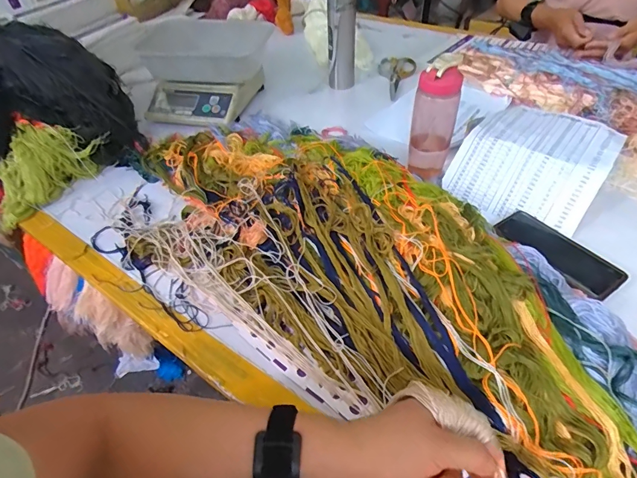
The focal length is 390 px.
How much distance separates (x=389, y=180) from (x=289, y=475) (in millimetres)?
395

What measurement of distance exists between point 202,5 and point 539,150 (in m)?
1.25

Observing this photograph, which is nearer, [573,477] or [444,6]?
[573,477]

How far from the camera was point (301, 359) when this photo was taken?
0.46 m

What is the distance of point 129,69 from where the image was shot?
106.9 cm

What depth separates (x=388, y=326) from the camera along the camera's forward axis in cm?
45.6

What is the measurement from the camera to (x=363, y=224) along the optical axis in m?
0.53

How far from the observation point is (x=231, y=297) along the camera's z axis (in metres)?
0.52

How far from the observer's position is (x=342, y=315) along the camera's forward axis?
1.566 feet

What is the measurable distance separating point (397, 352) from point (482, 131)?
0.41m

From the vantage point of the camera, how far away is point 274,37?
1.14 m

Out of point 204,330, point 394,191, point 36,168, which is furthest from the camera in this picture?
point 36,168

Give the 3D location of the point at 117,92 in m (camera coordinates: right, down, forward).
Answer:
(-0.404, -0.293, 0.791)

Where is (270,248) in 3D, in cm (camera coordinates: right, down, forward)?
(-6.6, 1.4, 54.1)

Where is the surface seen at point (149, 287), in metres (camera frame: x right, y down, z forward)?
(-0.236, 0.068, 0.551)

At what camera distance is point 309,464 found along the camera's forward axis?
0.30 m

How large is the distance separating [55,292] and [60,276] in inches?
2.20

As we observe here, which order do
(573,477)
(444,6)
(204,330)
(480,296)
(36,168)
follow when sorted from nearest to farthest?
(573,477) → (480,296) → (204,330) → (36,168) → (444,6)

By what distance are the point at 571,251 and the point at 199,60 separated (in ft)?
2.42

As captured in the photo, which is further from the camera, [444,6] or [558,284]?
[444,6]

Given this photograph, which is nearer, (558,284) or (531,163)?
(558,284)

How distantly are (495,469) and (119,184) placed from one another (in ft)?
2.27

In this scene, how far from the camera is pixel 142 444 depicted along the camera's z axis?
290 mm
